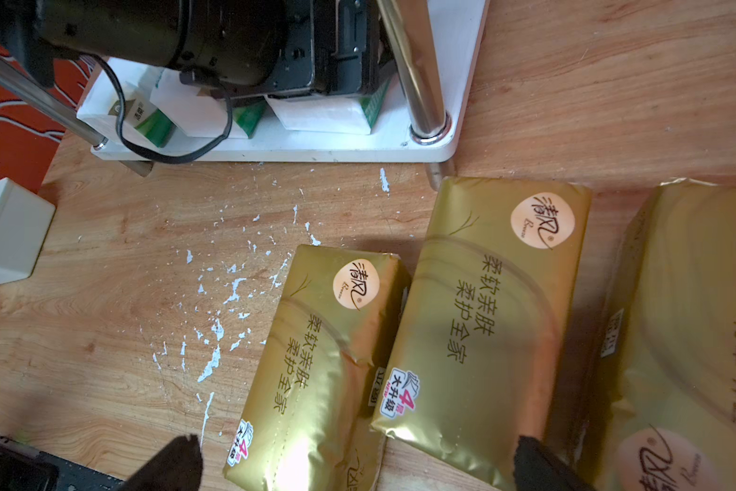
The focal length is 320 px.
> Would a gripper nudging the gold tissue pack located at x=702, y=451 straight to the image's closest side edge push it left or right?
right
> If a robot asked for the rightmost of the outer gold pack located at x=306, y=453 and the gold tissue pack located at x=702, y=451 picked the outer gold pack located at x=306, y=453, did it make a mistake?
yes
